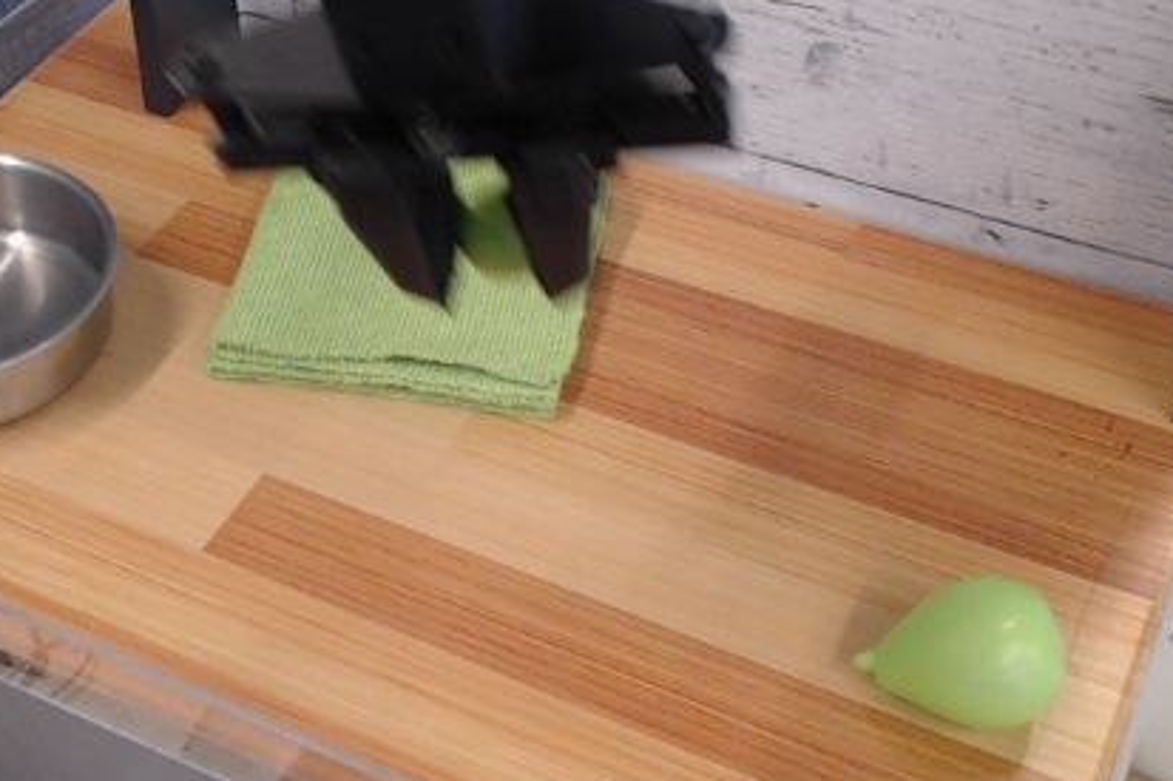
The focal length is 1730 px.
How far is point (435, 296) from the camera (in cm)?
36.1
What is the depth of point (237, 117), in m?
0.33
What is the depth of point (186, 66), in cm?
32.3
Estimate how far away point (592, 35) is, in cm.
30.6
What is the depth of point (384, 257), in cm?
34.8
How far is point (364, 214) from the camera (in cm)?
33.5
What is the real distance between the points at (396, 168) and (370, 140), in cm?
0.7
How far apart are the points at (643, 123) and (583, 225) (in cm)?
2.4
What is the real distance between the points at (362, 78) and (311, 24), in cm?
2.5
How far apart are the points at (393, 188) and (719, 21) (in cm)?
6.8
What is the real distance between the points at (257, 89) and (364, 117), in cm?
2.1
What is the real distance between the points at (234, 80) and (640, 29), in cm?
7.5
